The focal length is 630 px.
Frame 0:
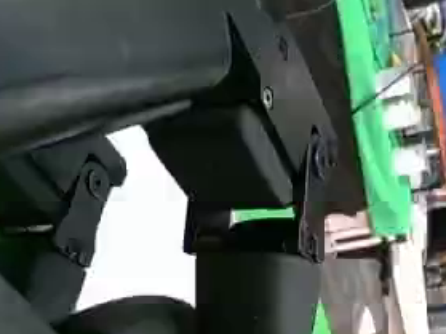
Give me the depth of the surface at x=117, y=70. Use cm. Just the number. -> 8.0
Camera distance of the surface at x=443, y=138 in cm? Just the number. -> 116.7
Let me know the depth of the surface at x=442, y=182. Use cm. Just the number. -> 124.4
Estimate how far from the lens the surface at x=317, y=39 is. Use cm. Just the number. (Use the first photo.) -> 103.1
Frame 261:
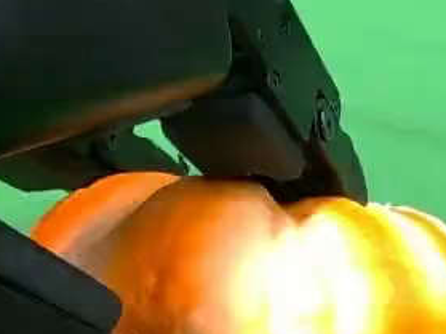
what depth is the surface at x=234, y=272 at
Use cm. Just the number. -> 11.9
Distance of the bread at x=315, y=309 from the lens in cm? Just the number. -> 12.3
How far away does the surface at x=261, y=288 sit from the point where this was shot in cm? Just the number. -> 12.0
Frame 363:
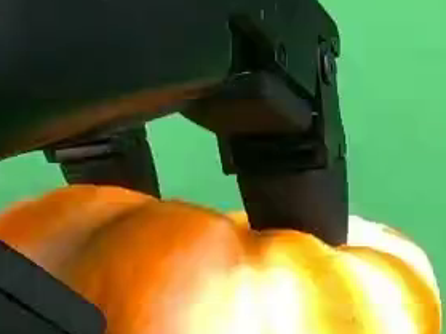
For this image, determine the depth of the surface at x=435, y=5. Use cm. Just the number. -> 38.3
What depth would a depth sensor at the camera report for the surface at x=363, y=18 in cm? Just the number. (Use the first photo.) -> 103.8
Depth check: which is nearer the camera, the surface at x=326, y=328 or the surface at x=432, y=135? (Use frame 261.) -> surface at x=326, y=328
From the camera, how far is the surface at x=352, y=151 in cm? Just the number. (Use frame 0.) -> 109.8
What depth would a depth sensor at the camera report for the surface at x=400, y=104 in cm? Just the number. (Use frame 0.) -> 110.0
